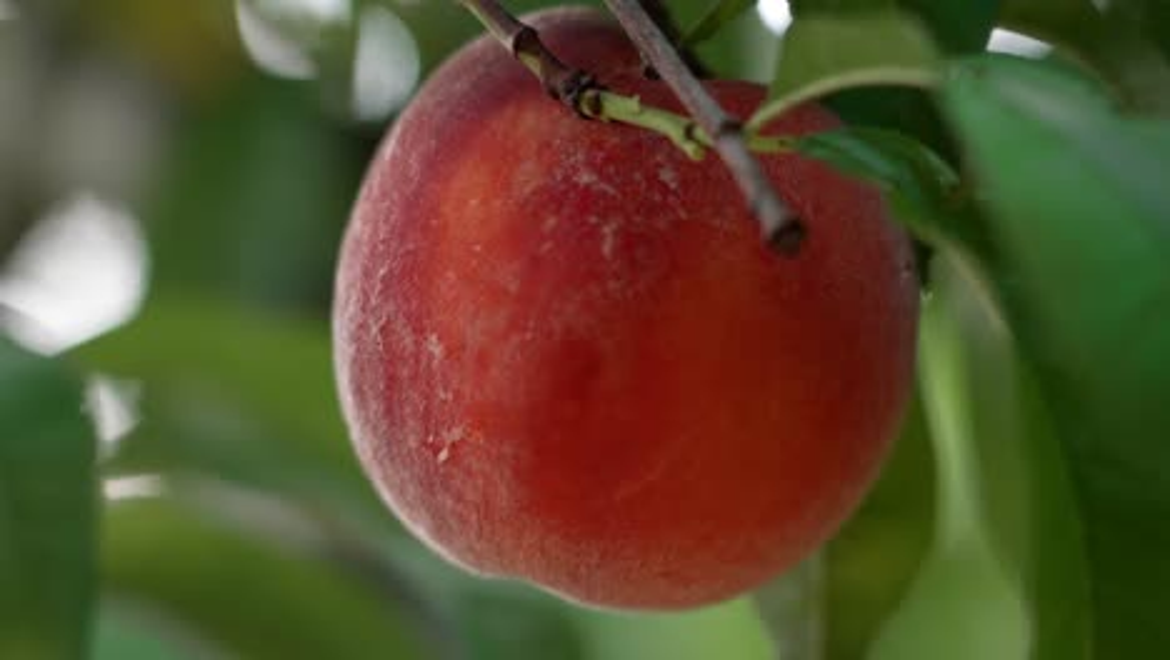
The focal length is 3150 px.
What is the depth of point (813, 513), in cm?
38.4
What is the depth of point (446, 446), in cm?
37.7
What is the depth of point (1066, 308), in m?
0.30
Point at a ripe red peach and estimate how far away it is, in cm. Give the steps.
Location: (611, 338)
Edge pixels: (361, 193), (866, 483)
Span in the image = sqrt((866 - 361)**2 + (483 - 193)**2) = 582 px
True span ~ 6.9 cm
Depth = focal length * true span / span in the image = 3150 * 6.9 / 582 = 37.3 cm
